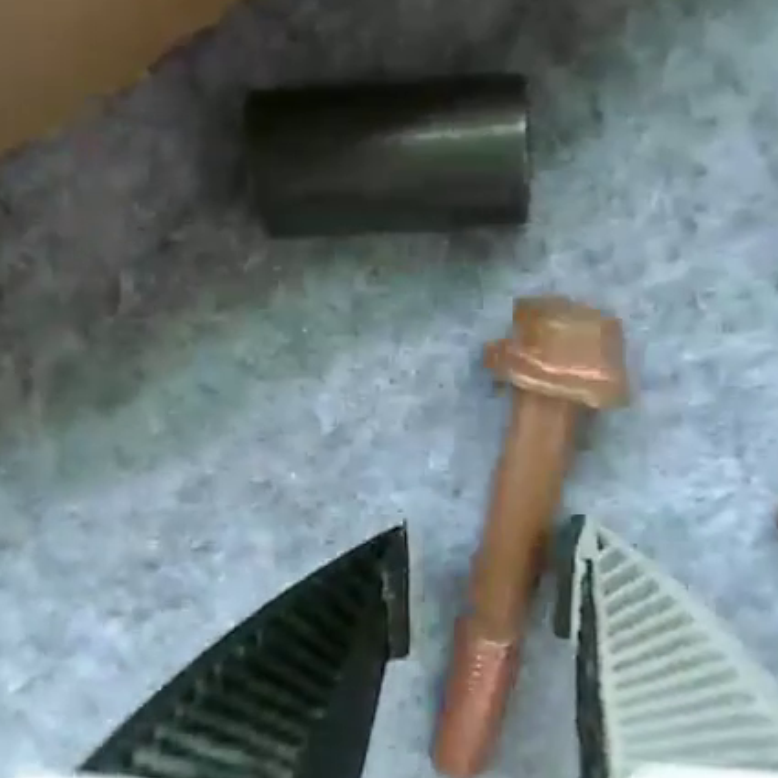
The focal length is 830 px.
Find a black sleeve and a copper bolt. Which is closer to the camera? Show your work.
Black sleeve: at (390, 152), depth: about 8.8 cm
Copper bolt: at (518, 518), depth: about 11.1 cm
Comparison: 8.8 < 11.1
Closer to the camera: black sleeve
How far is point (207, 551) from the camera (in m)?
0.123
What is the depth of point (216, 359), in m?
0.114
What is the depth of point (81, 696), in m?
0.131
